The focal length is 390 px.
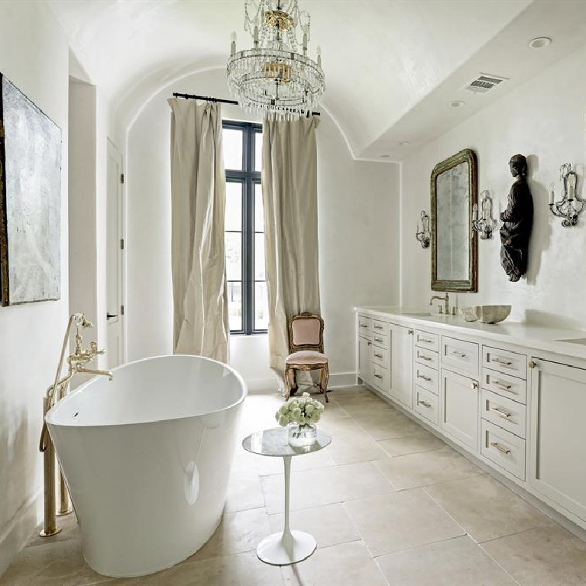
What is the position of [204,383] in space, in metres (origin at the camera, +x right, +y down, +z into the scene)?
(-0.69, 0.70, 3.04)

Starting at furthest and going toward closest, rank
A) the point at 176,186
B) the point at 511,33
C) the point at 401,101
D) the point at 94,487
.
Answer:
the point at 176,186, the point at 401,101, the point at 511,33, the point at 94,487

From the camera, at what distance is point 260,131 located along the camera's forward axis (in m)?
4.65

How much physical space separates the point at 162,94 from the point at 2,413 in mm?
3688

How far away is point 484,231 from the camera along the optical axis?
134 inches

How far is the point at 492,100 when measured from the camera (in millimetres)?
3270

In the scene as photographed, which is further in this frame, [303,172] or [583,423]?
[303,172]

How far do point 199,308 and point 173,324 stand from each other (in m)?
0.41

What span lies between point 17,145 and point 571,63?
330 cm

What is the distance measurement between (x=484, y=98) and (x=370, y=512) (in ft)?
10.5

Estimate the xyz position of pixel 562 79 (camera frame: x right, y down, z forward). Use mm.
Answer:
(1823, -1446, 2652)

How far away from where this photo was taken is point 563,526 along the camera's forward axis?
2061mm

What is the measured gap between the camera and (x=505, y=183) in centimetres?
322

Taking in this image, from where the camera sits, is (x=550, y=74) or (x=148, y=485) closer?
(x=148, y=485)

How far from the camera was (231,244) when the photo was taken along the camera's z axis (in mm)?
4602

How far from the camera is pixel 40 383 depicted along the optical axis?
7.00ft

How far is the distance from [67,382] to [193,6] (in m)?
2.92

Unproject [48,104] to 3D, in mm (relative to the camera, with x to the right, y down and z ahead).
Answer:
(-1356, -1047, 2176)

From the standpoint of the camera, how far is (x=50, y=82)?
86.0 inches

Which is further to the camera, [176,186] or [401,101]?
[176,186]

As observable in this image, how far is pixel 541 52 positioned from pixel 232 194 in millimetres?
3129

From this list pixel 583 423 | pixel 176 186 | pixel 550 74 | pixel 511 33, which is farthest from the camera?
pixel 176 186

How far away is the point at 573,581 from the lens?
1692mm
